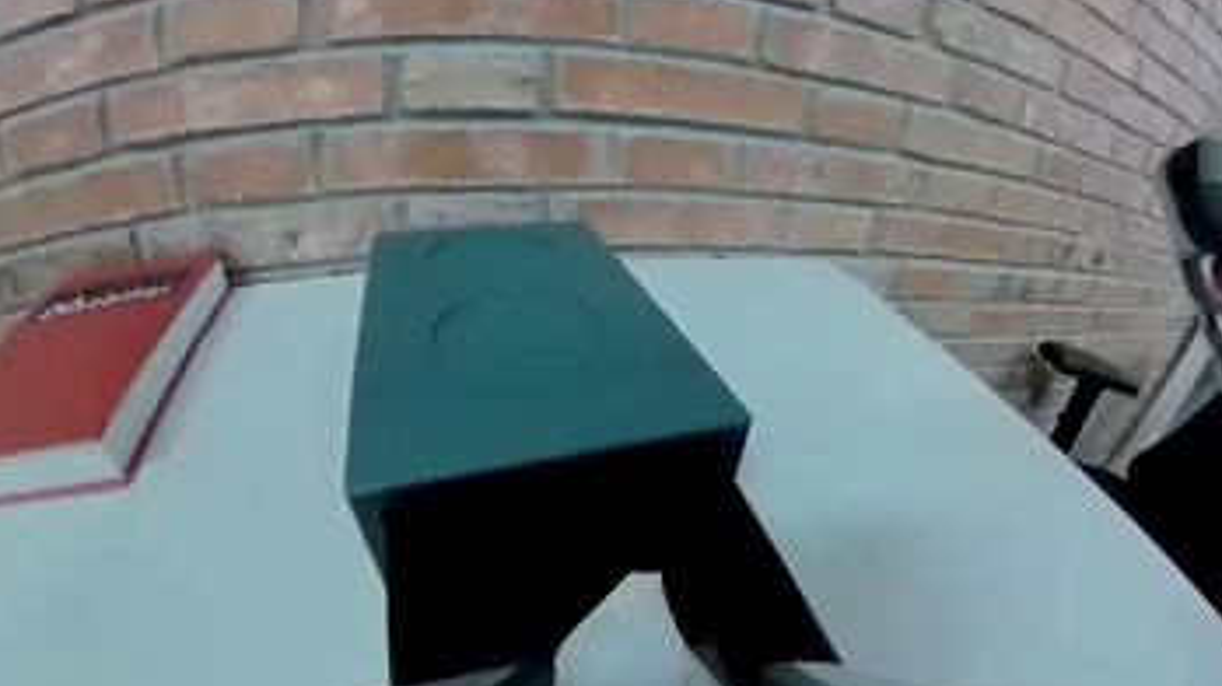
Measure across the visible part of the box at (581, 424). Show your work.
Physical span ≈ 14.9 cm
Edges: (349, 468), (735, 395)
Span in pixels = √((735 − 349)² + (468 − 395)²) = 393 px
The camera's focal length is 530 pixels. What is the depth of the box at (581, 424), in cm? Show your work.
Distance from the camera = focal length × physical span / span in pixels = 530 × 14.9 / 393 = 20.1 cm
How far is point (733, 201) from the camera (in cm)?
49.7
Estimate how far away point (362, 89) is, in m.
0.344
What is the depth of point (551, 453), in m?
0.182
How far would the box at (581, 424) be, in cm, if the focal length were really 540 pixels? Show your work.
Distance from the camera = focal length × physical span / span in pixels = 540 × 14.9 / 393 = 20.5 cm
